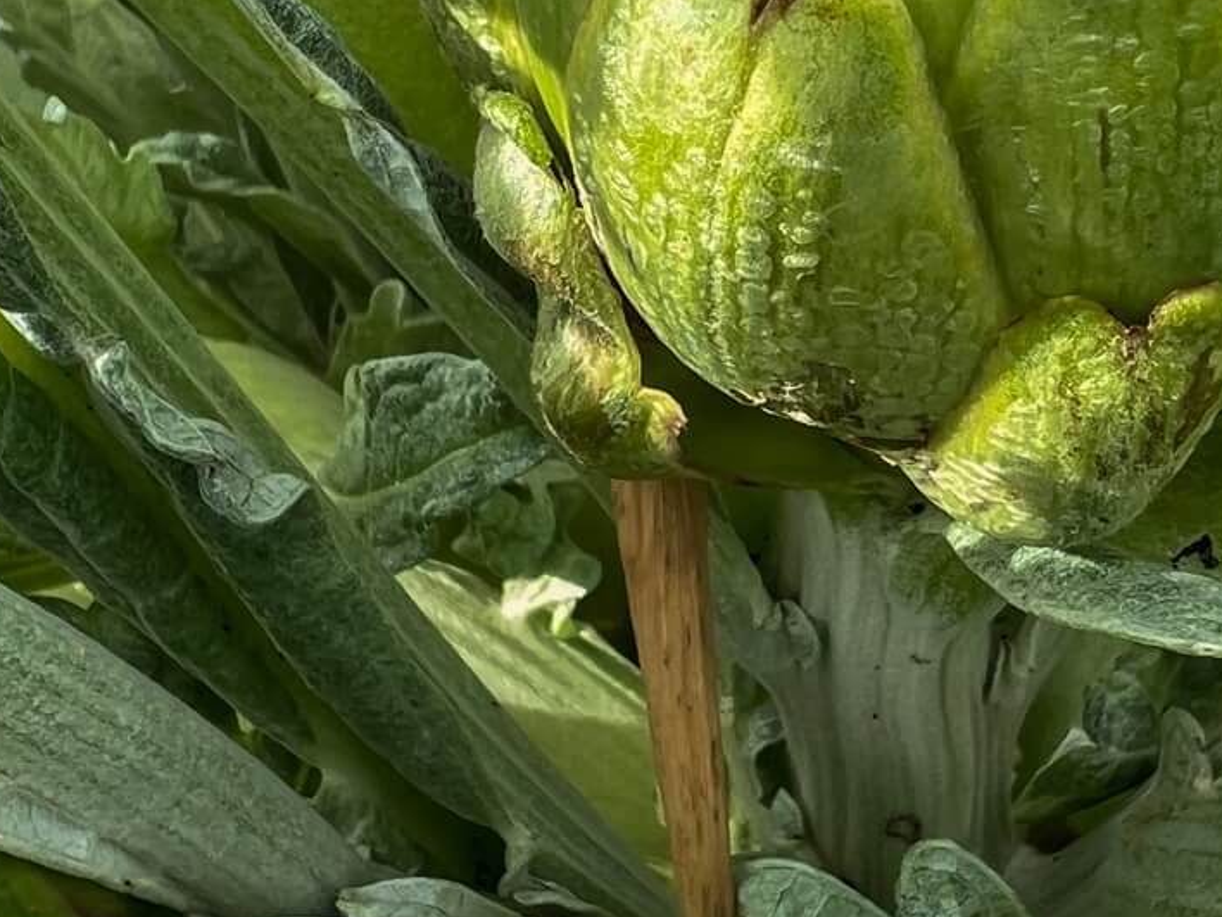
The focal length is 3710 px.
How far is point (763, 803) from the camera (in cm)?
47.9
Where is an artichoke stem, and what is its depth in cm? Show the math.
Position in the image: (896, 684)
Opposite edges: (863, 501), (891, 893)
Apparent size = √((891 − 863)² + (893 − 501)²) = 393 px
True size ≈ 4.7 cm
Depth = focal length × true size ÷ apparent size = 3710 × 4.7 ÷ 393 = 44.4 cm
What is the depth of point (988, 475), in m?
0.33
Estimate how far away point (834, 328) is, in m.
0.33
